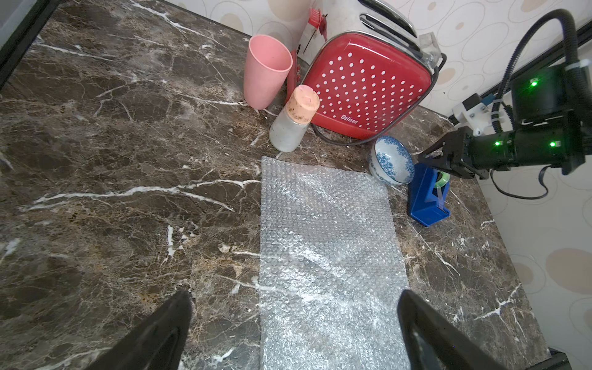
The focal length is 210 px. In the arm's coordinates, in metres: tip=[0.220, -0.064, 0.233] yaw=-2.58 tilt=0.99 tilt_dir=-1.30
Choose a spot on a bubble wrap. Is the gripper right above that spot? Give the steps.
Bubble wrap: pixel (331, 283)
Going straight down, the gripper lands at: (227, 297)
Error right in the image ≈ 0.169 m
Error up in the image ≈ 0.019 m
Image right, in the arm's axes = (cos(yaw), sin(yaw)) = (cos(-2.58), sin(-2.58)) = (-0.846, -0.533)
Image up, in the arm's axes = (-sin(yaw), cos(yaw)) = (0.533, -0.846)
Move = error right * image right + error up * image up = 0.169 * (-0.846, -0.533) + 0.019 * (0.533, -0.846) = (-0.133, -0.106) m
New position = tip + move = (0.220, -0.064) + (-0.133, -0.106) = (0.087, -0.170) m
Distance to move = sqrt((-0.133)^2 + (-0.106)^2) = 0.170 m
Lined up (within 0.02 m)? 0.170 >= 0.02, so no
